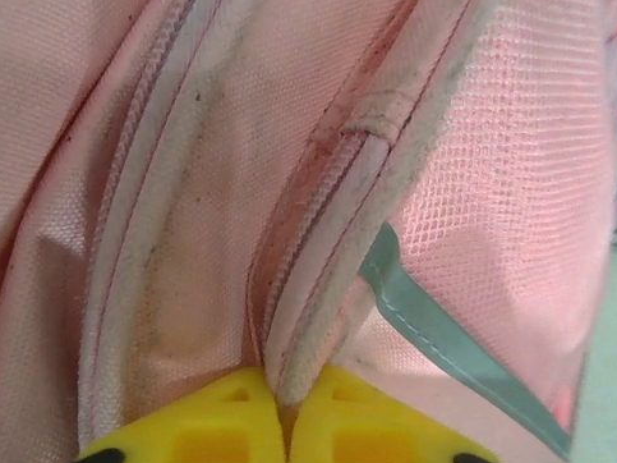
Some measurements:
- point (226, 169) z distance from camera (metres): 0.086
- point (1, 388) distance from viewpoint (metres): 0.083
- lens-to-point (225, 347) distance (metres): 0.089
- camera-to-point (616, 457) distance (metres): 0.611
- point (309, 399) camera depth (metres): 0.077
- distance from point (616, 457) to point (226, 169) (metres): 0.709
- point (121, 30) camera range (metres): 0.088
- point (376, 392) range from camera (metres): 0.081
